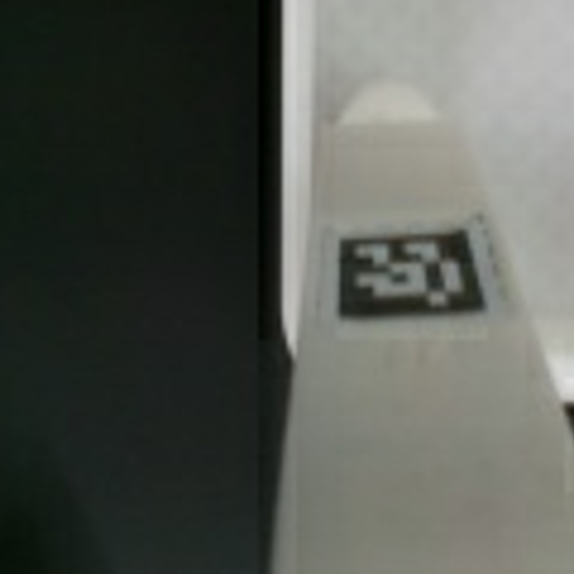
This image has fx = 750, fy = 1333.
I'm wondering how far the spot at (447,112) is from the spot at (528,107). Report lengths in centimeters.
Somewhere around 2.2 cm.
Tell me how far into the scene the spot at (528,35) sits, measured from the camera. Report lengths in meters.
That's 0.193 m.
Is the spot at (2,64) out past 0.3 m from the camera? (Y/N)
N
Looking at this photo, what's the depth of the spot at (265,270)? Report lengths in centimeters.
I'd estimate 21.0 cm.
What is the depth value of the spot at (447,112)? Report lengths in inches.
It's roughly 7.8 in from the lens.
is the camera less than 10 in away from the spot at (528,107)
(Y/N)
Y
